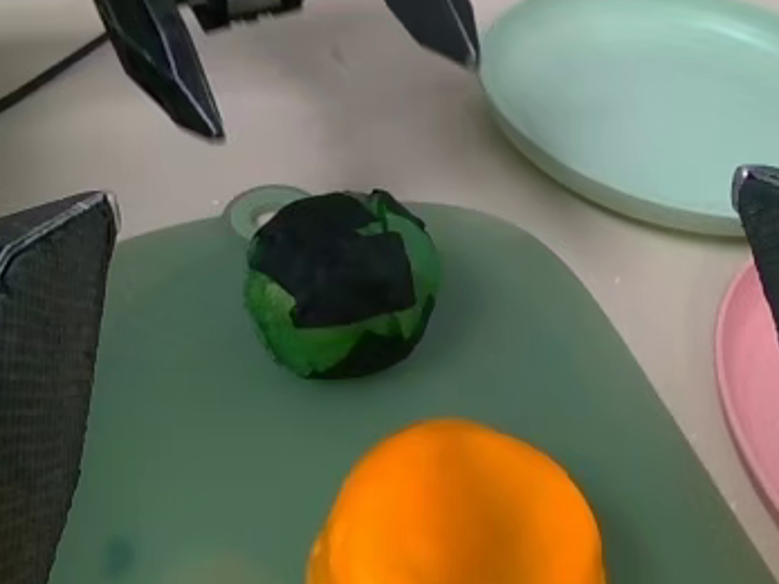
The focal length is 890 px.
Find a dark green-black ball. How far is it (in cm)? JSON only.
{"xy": [342, 281], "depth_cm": 26.6}
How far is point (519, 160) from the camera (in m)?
0.394
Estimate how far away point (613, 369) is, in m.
0.296
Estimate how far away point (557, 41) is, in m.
0.476
